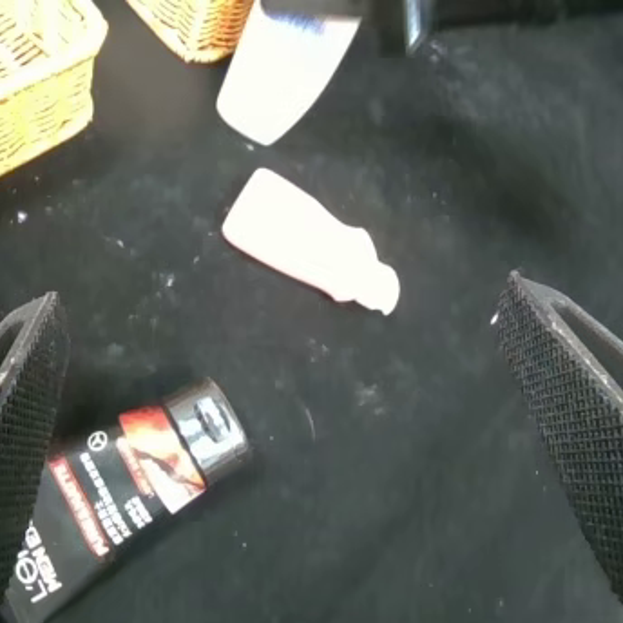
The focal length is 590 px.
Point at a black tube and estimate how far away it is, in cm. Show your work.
Position in the image: (147, 462)
Edge pixels: (73, 449), (138, 531)
Apparent size = √((138 − 73)² + (531 − 449)²) = 105 px
True size ≈ 4.7 cm
Depth = focal length × true size ÷ apparent size = 590 × 4.7 ÷ 105 = 26.4 cm
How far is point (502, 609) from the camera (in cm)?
32.4
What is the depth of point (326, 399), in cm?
34.5
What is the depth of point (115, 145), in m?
0.371
